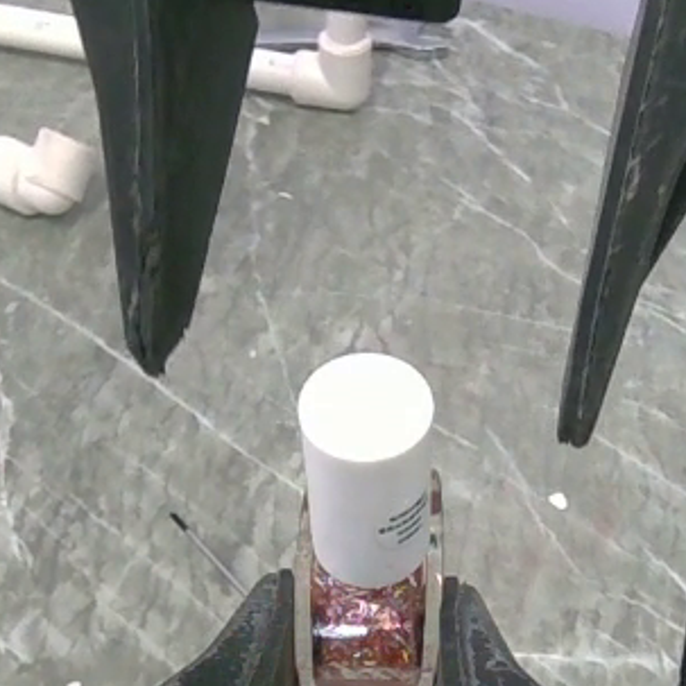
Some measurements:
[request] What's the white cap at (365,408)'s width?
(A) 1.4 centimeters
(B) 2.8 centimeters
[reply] (A)
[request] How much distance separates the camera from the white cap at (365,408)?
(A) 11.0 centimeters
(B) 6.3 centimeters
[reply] (A)
